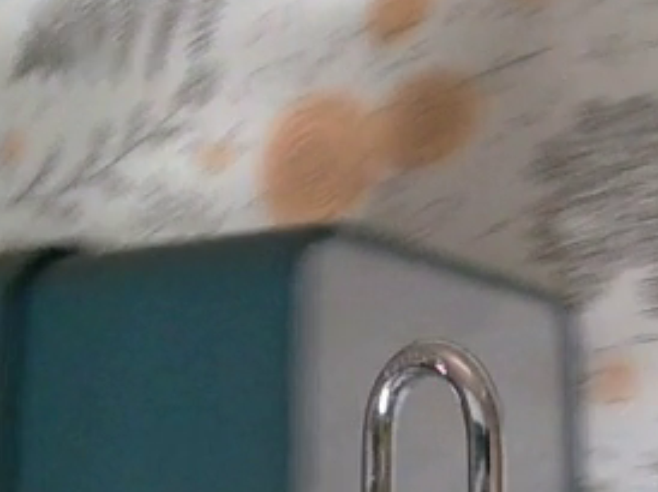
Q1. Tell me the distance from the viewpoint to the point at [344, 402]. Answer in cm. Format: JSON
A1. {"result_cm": 15.0}

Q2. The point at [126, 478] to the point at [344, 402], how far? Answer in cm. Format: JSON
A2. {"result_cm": 3.7}

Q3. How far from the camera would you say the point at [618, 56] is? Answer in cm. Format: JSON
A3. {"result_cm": 25.1}

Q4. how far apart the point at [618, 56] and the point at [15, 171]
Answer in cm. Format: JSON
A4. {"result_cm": 25.0}

